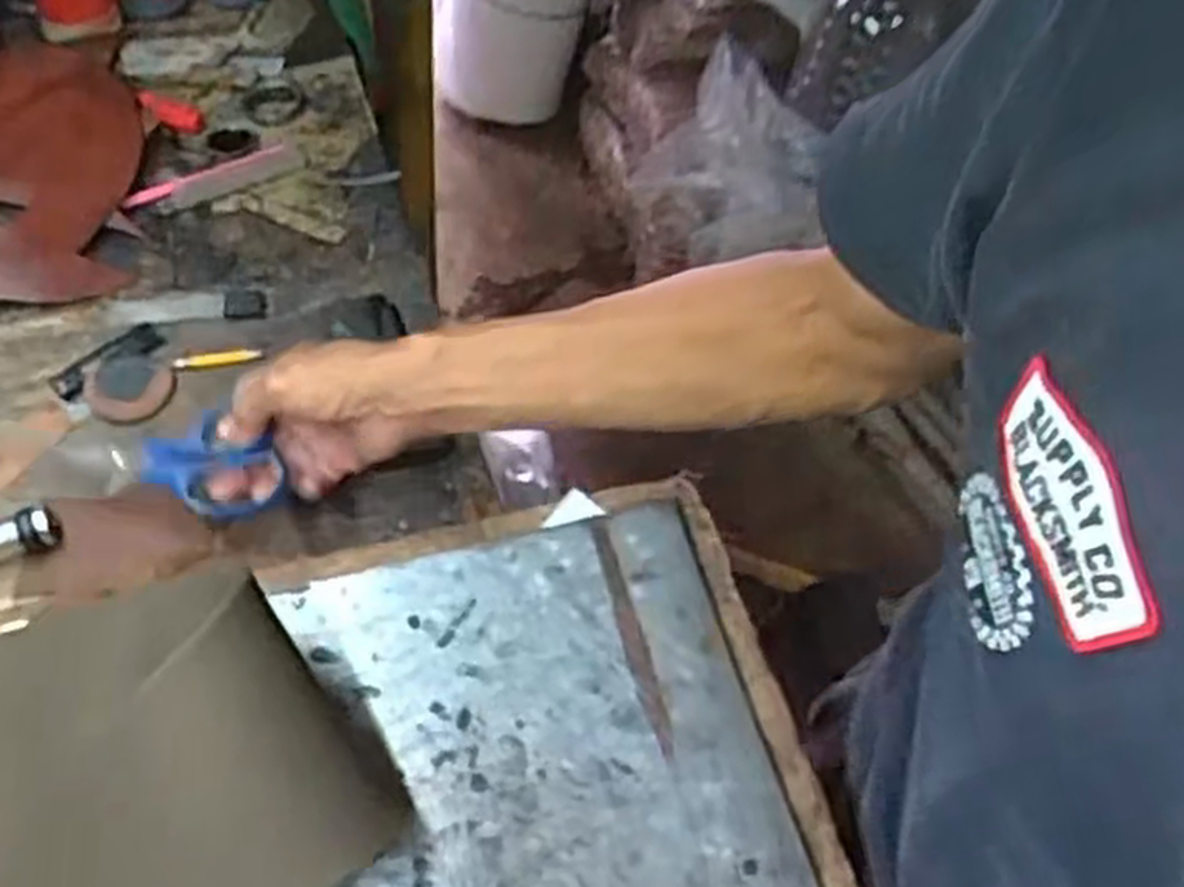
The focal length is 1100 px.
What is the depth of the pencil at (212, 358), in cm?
77.0
